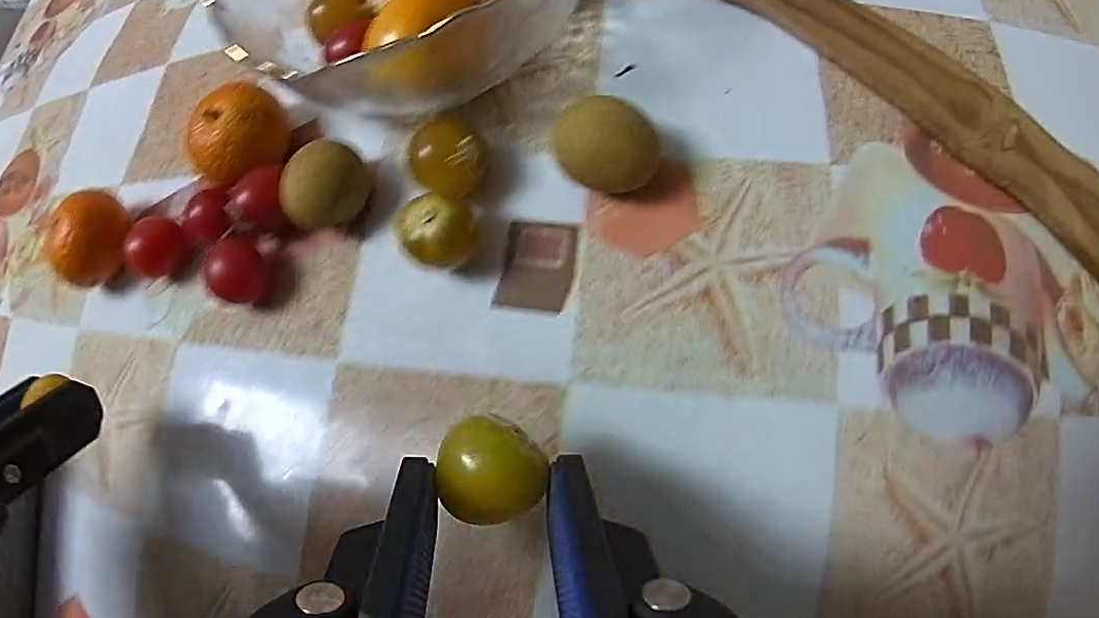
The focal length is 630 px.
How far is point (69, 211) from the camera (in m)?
0.195
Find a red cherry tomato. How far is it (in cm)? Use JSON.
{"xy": [233, 270], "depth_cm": 17.7}
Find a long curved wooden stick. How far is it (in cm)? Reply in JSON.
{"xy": [950, 103], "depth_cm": 12.9}
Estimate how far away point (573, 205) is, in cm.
16.5
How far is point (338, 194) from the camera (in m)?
0.171
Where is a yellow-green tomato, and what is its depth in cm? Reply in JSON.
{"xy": [489, 463], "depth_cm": 11.6}
